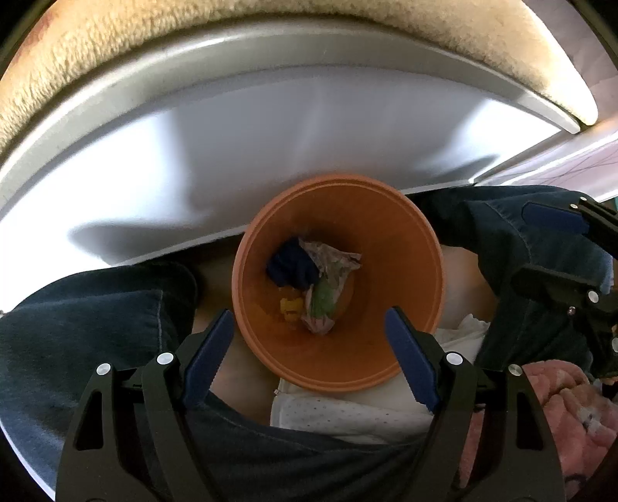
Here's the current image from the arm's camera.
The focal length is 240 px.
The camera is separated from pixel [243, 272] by 8.7 inches.
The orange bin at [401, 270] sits 13.1 inches from the camera.
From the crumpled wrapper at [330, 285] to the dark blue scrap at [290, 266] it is 3.4 inches.
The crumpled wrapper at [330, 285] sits 17.3 inches from the camera.
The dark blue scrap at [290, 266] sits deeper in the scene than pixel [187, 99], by 12.4 inches.
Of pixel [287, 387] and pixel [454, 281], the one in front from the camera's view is pixel [287, 387].
